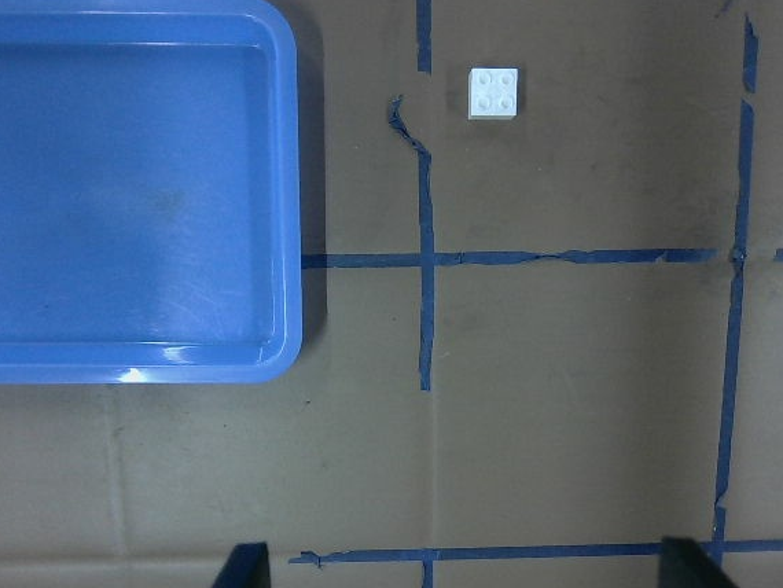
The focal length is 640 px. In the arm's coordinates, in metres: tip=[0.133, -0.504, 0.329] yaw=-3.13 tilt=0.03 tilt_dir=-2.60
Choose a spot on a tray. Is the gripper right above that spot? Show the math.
Tray: pixel (124, 187)
Spot straight below the gripper: (420, 357)
Offset right in the picture: about -0.213 m
Offset up in the picture: about 0.133 m
Picture right, in the arm's axes = (cos(yaw), sin(yaw)) = (cos(-3.13), sin(-3.13)) = (-1.000, -0.012)
Picture up, in the arm's axes = (-sin(yaw), cos(yaw)) = (0.012, -1.000)
Move = offset right * picture right + offset up * picture up = -0.213 * (-1.000, -0.012) + 0.133 * (0.012, -1.000) = (0.215, -0.130) m
Target = tip + move = (0.133, -0.504) + (0.215, -0.130) = (0.348, -0.634) m
Distance to move = sqrt(0.215^2 + (-0.130)^2) = 0.251 m
Lined up (within 0.02 m)? 0.251 >= 0.02, so no
